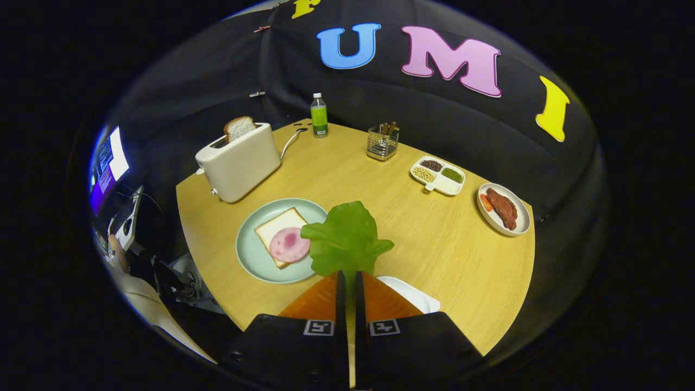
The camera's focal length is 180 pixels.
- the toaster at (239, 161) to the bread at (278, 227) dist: 0.226 m
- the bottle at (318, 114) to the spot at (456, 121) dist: 0.505 m
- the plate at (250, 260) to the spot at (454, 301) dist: 0.387 m
